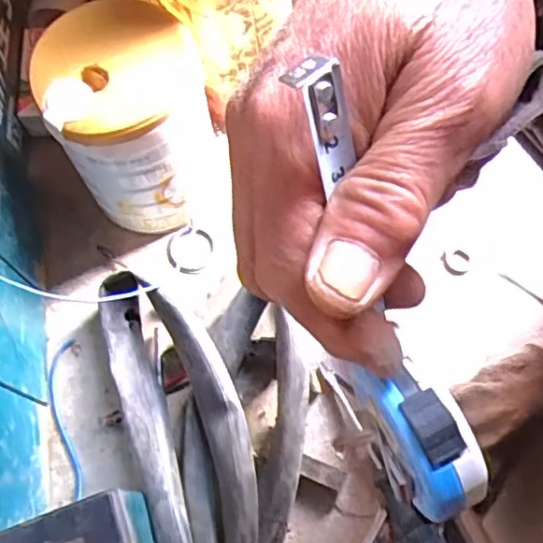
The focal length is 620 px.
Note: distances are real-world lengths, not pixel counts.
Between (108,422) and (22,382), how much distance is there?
83 mm

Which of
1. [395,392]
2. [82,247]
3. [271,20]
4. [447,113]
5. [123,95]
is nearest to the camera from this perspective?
[447,113]

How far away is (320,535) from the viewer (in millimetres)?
500

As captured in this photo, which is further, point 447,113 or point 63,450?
point 63,450

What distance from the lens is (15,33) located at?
598 millimetres

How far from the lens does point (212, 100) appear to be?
0.604 m

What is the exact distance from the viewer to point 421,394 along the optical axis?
194 mm

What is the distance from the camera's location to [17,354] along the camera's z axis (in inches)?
19.20

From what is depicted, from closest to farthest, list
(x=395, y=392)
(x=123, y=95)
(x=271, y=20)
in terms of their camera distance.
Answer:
1. (x=395, y=392)
2. (x=123, y=95)
3. (x=271, y=20)

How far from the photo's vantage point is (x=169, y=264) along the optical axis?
57.7cm

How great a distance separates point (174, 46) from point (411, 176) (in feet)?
1.223

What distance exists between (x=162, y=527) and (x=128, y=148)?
0.907ft

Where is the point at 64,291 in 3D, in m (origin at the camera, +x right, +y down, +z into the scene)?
(-0.192, 0.018, 0.576)

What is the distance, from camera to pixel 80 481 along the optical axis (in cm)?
51.1

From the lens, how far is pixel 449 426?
0.618 feet

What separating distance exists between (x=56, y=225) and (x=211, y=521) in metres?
0.299

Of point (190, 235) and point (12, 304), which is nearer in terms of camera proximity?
point (12, 304)

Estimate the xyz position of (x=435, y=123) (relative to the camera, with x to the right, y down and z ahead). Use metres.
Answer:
(0.040, -0.036, 0.152)

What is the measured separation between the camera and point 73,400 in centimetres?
54.3

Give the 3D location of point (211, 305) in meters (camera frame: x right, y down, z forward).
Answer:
(-0.053, 0.030, 0.551)

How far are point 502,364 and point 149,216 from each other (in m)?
0.328

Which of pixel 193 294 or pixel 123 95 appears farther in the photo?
pixel 193 294

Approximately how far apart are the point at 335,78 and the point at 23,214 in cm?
44.7
